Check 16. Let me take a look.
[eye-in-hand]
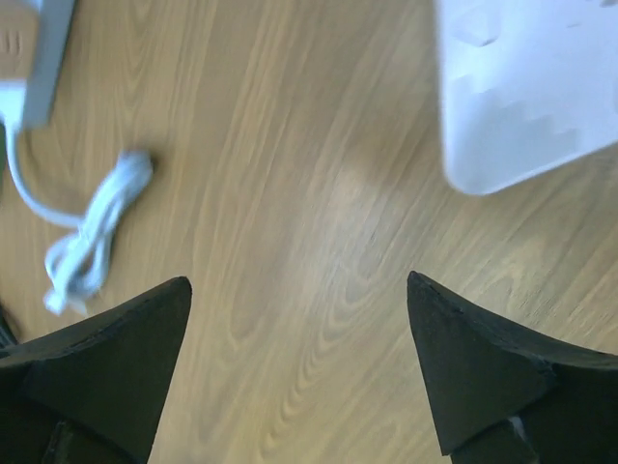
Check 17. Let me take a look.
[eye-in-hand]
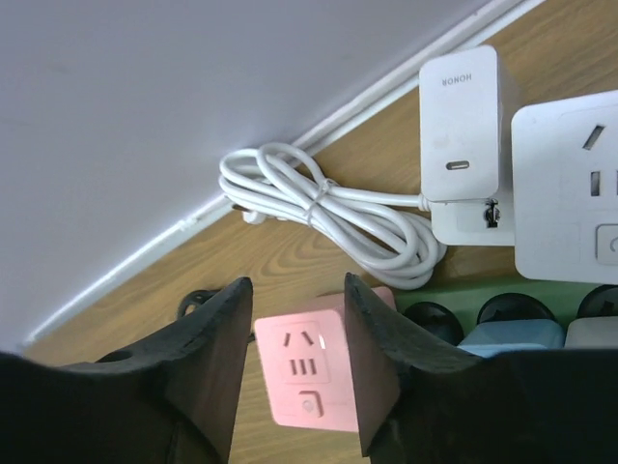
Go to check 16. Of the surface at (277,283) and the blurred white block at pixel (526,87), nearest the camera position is the blurred white block at pixel (526,87).
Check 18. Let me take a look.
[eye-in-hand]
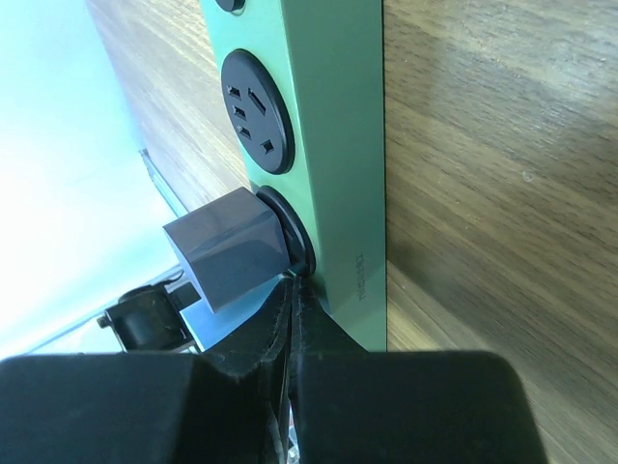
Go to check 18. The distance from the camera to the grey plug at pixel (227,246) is 0.125 m.
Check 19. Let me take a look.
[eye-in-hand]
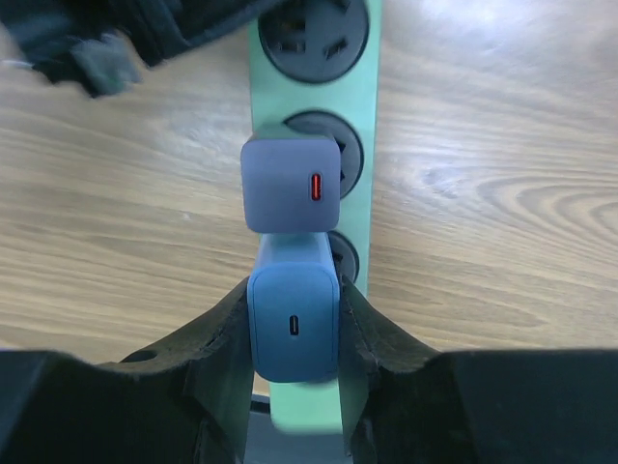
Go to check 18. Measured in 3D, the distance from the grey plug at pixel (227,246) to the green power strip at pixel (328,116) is 0.054 m.
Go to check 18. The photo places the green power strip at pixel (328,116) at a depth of 0.099 m.
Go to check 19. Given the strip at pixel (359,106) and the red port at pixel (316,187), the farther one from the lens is the strip.
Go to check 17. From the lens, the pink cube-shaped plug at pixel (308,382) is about 0.182 m away.
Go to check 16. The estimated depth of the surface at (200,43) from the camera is 0.245 m.
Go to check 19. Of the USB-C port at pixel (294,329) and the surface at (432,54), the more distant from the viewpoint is the surface at (432,54).
